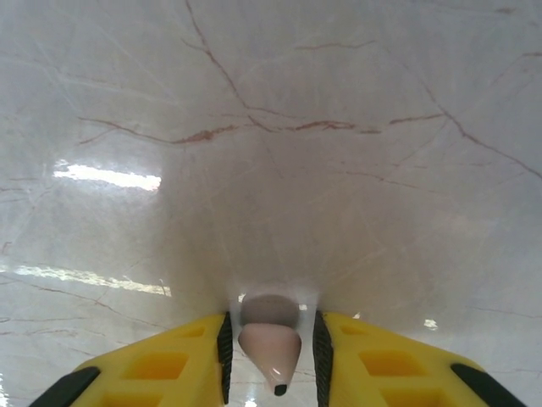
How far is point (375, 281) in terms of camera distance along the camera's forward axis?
82mm

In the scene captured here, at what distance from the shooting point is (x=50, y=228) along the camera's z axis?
0.076 metres

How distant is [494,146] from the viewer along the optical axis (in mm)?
64

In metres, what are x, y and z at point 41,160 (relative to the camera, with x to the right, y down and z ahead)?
(-0.046, -0.009, 0.067)

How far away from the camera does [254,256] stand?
79 millimetres

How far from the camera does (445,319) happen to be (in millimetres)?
89

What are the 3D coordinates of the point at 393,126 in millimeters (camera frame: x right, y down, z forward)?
(24, -15, 62)

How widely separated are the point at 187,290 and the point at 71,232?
0.100ft

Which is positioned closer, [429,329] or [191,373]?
[191,373]

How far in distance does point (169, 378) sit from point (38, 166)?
0.052 metres

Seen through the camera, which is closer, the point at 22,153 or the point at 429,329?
the point at 22,153

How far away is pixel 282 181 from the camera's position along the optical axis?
69 mm

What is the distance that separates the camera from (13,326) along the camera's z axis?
9.3cm

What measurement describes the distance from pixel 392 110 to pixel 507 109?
0.021m

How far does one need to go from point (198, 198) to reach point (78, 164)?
0.083 ft

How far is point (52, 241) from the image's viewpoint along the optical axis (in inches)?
3.06

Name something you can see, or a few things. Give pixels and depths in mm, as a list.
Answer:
- loose earbud (269, 343): 86 mm
- table (340, 170): 67 mm
